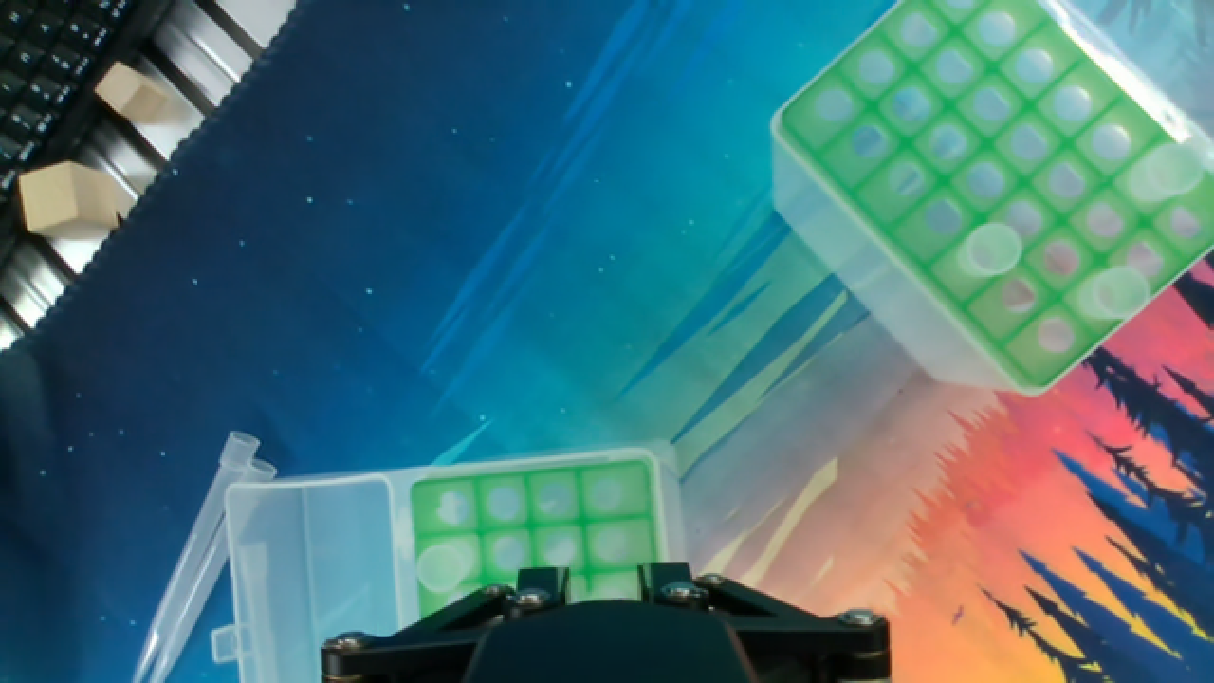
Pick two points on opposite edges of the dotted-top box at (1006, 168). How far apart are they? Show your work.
Actual size ≈ 8.5 cm
Endpoints: (904, 267), (1105, 74)
Apparent size = sqrt((1105 - 904)^2 + (267 - 74)^2) = 279 px
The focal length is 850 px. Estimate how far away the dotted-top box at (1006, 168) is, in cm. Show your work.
Distance = focal length * actual size / apparent size = 850 * 8.5 / 279 = 25.9 cm
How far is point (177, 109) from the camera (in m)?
0.467
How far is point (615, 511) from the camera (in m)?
0.286
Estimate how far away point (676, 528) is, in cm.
41.7
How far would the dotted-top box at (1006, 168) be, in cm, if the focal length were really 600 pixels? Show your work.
Distance = focal length * actual size / apparent size = 600 * 8.5 / 279 = 18.3 cm
